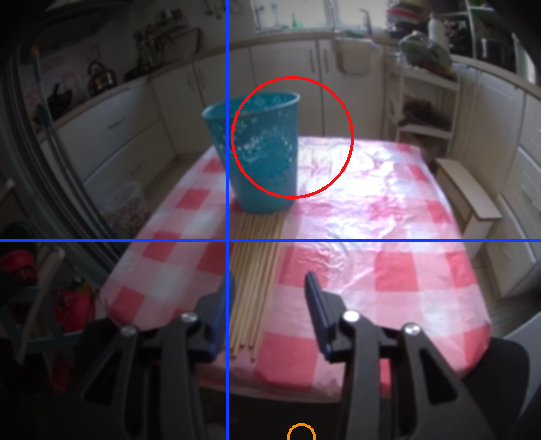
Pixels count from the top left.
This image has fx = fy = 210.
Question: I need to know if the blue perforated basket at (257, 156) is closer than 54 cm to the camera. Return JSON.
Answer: {"value": true}

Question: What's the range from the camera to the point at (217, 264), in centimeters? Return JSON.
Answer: {"value_cm": 26.1}

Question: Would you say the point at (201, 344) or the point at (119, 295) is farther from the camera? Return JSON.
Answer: {"value": "point at (119, 295)"}

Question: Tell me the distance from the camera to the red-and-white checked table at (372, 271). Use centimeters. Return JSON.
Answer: {"value_cm": 21.8}

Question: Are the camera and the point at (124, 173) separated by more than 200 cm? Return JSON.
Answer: {"value": false}

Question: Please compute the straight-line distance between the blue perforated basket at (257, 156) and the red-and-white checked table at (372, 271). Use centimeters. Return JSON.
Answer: {"value_cm": 19.2}

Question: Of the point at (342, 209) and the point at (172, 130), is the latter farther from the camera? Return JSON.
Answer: {"value": true}

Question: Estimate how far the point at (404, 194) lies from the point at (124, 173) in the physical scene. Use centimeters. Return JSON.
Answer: {"value_cm": 135.4}

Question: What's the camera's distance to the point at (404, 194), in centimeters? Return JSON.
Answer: {"value_cm": 30.0}

